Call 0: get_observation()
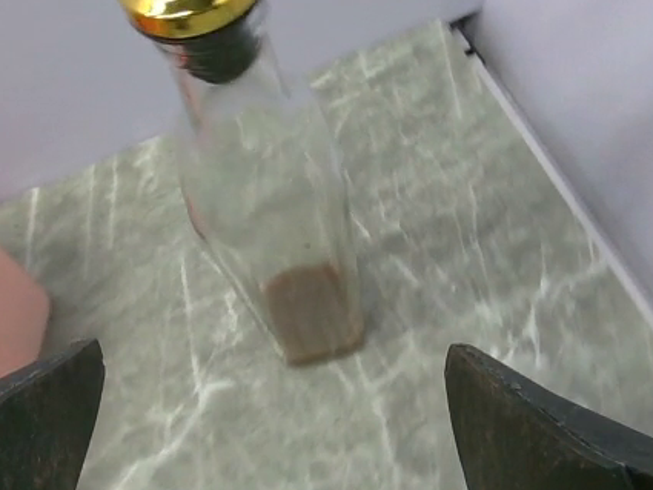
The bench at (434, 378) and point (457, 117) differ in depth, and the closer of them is the bench at (434, 378).
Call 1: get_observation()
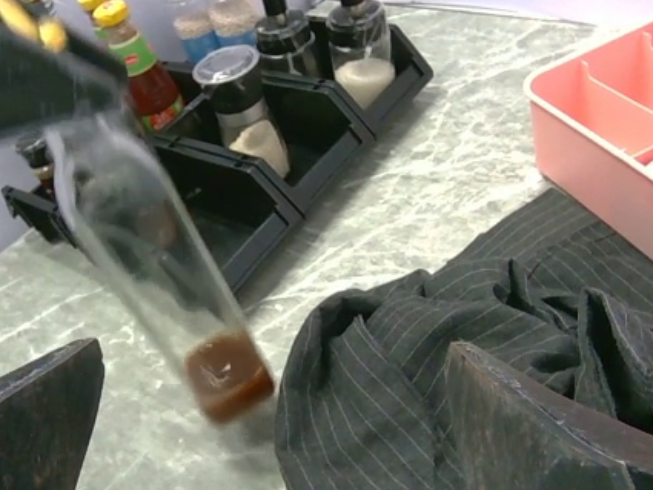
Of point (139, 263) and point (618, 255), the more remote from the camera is point (618, 255).
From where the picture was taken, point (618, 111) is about 50 centimetres away.
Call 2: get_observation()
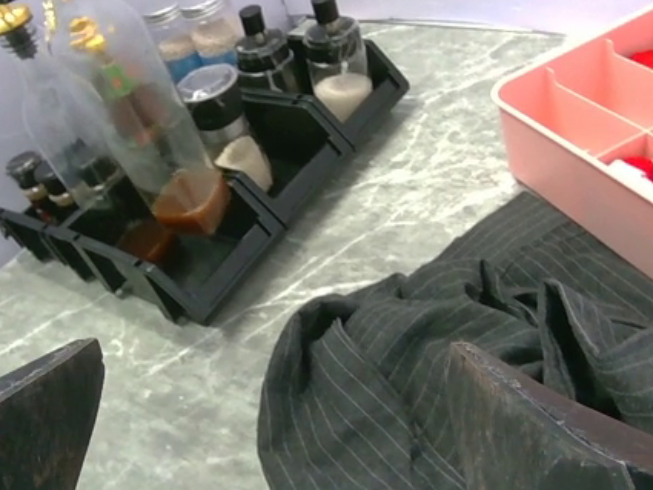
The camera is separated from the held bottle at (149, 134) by 46 centimetres.
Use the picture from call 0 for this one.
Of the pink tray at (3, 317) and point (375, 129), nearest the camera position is the pink tray at (3, 317).
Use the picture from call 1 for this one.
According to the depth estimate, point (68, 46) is 27 centimetres from the camera.
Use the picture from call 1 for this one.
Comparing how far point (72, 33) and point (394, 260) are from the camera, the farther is point (394, 260).
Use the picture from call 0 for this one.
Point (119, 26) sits 36 centimetres from the camera.
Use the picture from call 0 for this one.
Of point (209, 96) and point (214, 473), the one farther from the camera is point (214, 473).
